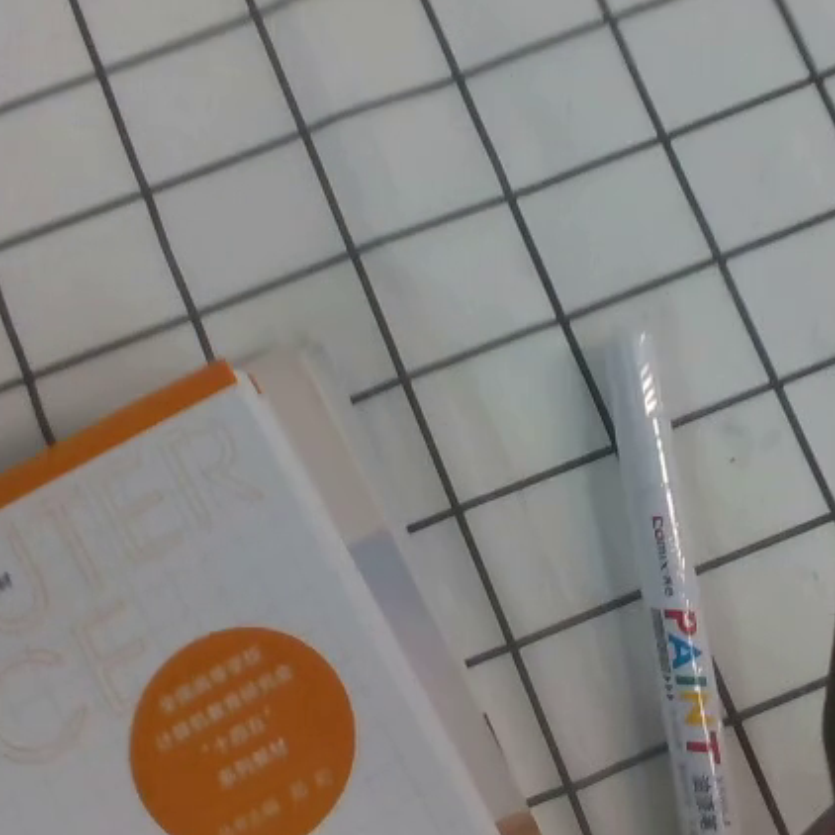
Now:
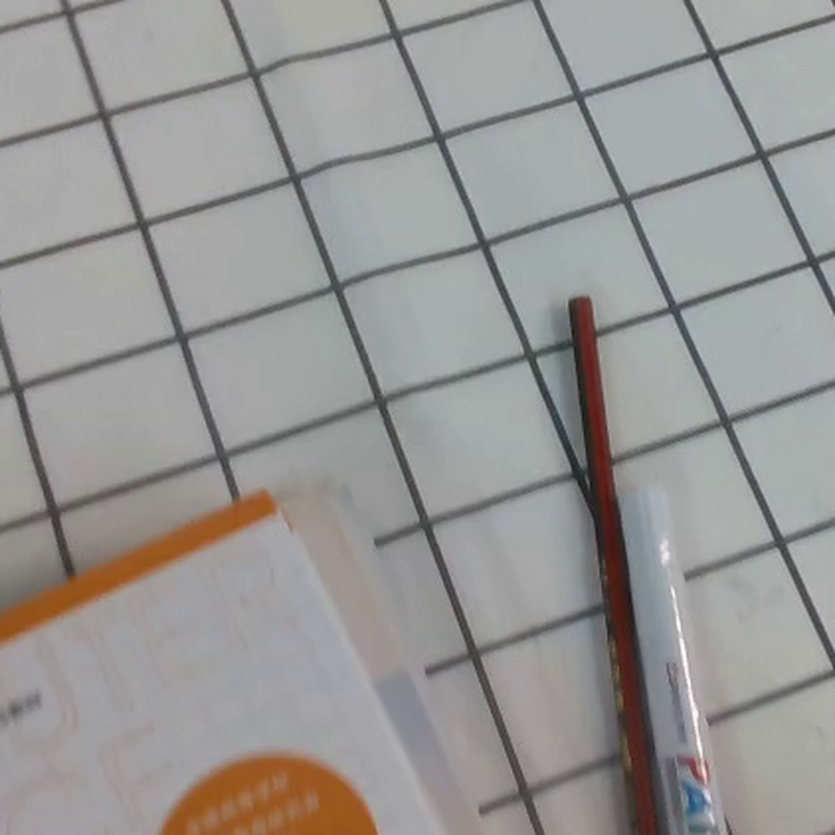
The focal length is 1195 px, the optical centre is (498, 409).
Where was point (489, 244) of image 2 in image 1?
[464, 77]
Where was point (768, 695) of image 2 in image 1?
[761, 541]
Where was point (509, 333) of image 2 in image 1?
[487, 173]
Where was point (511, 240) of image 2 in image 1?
[487, 71]
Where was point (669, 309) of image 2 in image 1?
[659, 139]
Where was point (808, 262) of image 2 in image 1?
[811, 79]
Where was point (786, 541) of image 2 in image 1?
[783, 382]
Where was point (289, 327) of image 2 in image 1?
[256, 178]
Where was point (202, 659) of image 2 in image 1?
[169, 528]
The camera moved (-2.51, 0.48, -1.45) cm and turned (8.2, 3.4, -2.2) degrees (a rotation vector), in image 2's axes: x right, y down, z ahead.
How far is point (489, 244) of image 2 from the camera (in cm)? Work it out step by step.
Match in image 1: (464, 77)
Lens distortion: small
Corrected for the turn = (464, 77) rotated by (-8.2, -3.4, 2.2) degrees = (404, 252)
Disparity in x = 404 - 489 = -85 px
Pixels from centre = 404 - 498 = -94 px
Depth = (focal length * move right - pixels from centre * move ahead) / disparity = (1195 * (-2.51) - (-94) * (-1.45)) / (-85) = (-2999.45 - 136.3) / (-85) = -3135.75 / (-85) = 36.9 cm
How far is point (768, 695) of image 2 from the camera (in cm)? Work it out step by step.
Match in image 1: (761, 541)
Lens distortion: small
Corrected for the turn = (761, 541) rotated by (-8.2, -3.4, 2.2) degrees = (685, 725)
Disparity in x = 685 - 768 = -83 px
Pixels from centre = 685 - 498 = 187 px
Depth = (focal length * move right - pixels from centre * move ahead) / disparity = (1195 * (-2.51) - 187 * (-1.45)) / (-83) = (-2999.45 - (-271.15)) / (-83) = -2728.3 / (-83) = 32.9 cm
